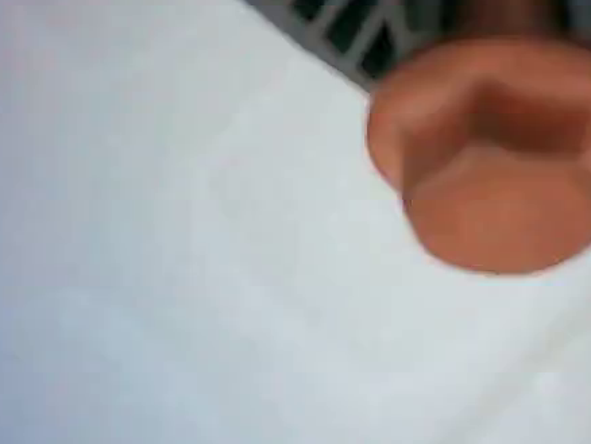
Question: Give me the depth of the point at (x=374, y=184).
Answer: 209 millimeters

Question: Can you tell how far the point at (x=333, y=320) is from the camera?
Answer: 219 millimeters

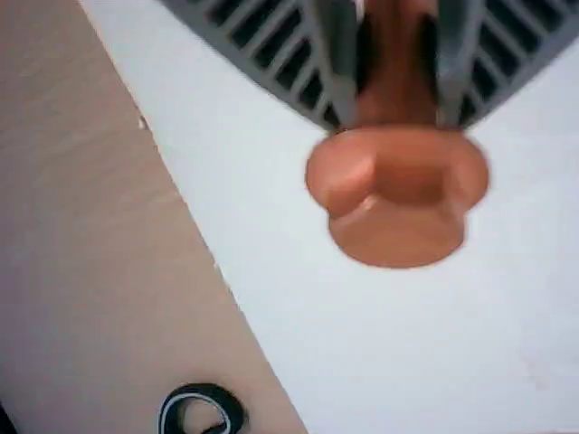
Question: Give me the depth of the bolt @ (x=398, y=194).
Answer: 75 millimeters

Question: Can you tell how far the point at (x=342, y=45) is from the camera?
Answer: 74 millimeters

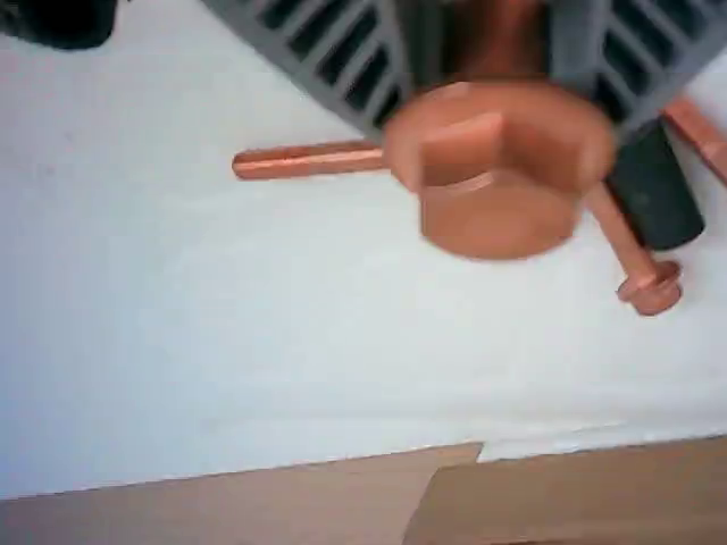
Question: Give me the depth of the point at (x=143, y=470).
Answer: 266 millimeters

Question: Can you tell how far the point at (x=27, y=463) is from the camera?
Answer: 259 millimeters

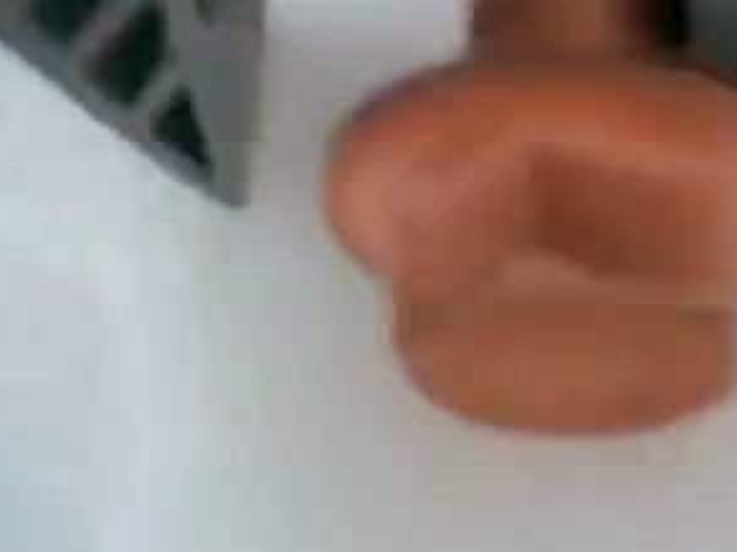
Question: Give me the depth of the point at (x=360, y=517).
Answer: 135 millimeters

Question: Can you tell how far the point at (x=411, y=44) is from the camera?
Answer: 125 millimeters

